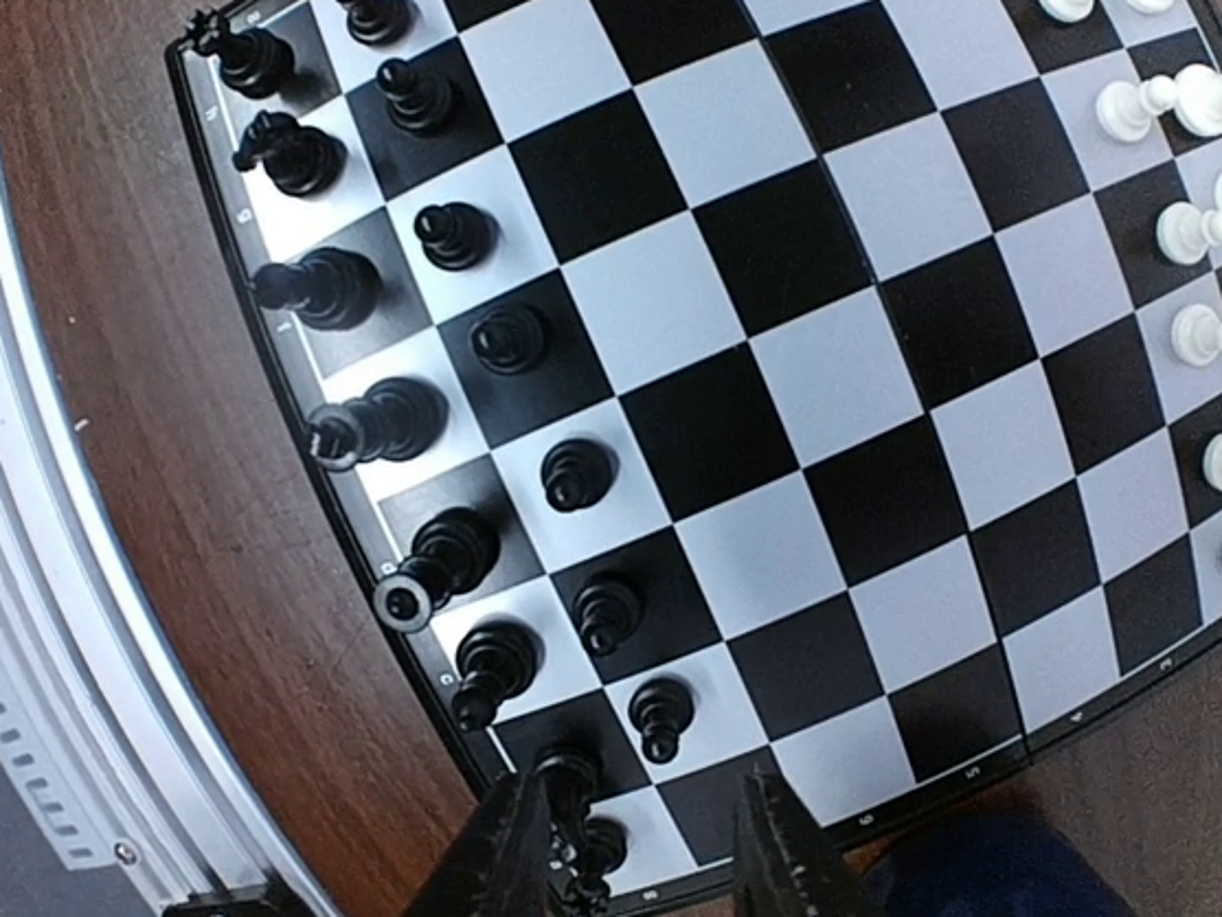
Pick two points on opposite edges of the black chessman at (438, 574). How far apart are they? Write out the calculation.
True size: about 1.4 cm
Edges: (411, 547), (458, 594)
Apparent size = sqrt((458 - 411)^2 + (594 - 547)^2) = 66 px
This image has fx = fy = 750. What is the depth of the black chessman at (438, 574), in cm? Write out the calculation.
Distance = focal length * true size / apparent size = 750 * 1.4 / 66 = 15.9 cm
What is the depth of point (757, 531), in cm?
16.6
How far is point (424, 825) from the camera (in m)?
0.197
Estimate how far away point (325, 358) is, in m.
0.167
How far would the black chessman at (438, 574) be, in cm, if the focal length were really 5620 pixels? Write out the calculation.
Distance = focal length * true size / apparent size = 5620 * 1.4 / 66 = 119.2 cm
